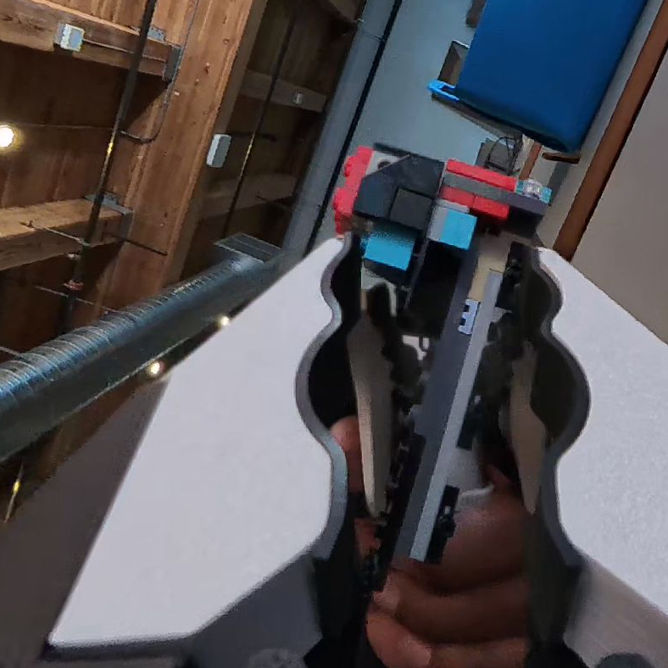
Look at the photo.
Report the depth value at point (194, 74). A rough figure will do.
Estimated at 493 centimeters.
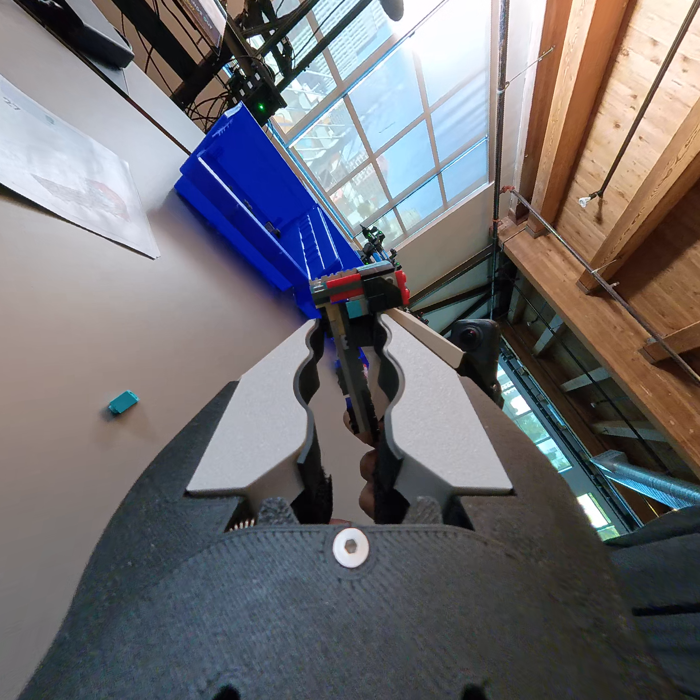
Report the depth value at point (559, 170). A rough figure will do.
Estimated at 357 centimeters.
